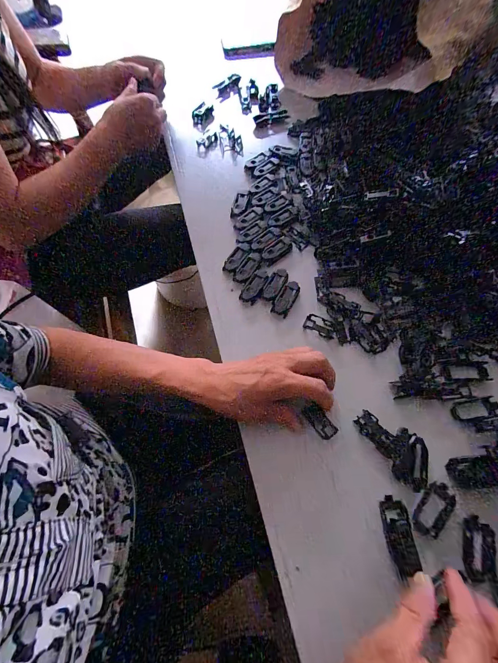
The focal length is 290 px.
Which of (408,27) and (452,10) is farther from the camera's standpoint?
(408,27)

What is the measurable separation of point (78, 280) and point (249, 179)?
427 mm

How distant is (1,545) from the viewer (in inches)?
7.06

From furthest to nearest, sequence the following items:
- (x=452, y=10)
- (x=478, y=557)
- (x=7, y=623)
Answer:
(x=452, y=10) > (x=478, y=557) > (x=7, y=623)

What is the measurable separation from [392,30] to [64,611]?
90.9cm

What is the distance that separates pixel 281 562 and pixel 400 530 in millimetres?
117

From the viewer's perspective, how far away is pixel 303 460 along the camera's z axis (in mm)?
308

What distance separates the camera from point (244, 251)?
0.403 m

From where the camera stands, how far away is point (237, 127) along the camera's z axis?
20.84 inches

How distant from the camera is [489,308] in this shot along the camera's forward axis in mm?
348

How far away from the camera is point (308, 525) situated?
0.939ft

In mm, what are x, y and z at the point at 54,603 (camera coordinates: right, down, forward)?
(-129, 181, 192)

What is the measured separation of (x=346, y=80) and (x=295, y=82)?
0.367 ft

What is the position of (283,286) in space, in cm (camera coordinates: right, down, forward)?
(4.6, -5.9, 37.8)

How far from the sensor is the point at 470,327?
350mm

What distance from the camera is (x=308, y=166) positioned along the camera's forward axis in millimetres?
469

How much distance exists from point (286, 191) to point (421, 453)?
0.401m

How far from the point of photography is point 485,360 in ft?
1.105

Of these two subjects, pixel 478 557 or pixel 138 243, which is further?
pixel 138 243

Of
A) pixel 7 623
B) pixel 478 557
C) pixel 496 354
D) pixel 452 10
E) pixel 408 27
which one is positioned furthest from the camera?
pixel 408 27

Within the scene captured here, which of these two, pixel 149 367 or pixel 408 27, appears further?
pixel 408 27

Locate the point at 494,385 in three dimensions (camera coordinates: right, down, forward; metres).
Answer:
(0.274, 0.060, 0.323)

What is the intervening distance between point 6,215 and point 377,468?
1.992ft
